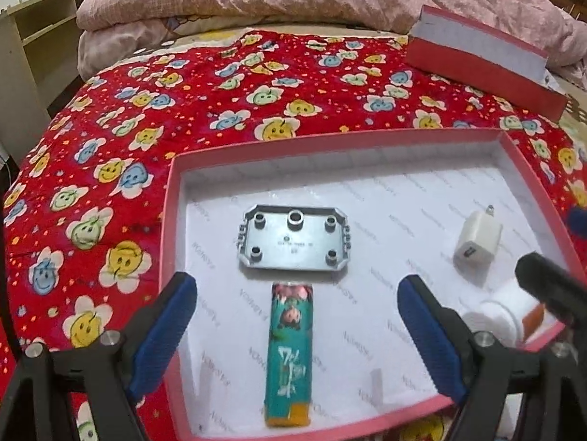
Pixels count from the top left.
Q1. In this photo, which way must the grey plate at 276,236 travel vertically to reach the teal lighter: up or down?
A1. down

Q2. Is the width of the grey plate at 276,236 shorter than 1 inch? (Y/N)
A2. N

